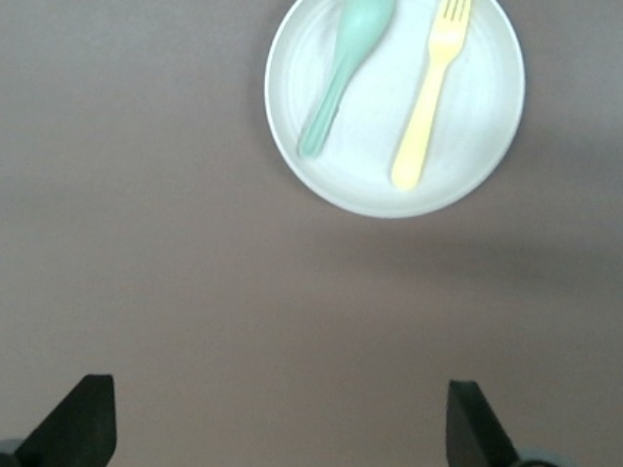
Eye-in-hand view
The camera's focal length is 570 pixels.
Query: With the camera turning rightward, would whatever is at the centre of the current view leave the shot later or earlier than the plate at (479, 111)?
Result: Earlier.
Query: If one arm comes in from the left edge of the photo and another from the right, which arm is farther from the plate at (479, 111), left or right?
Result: Left.
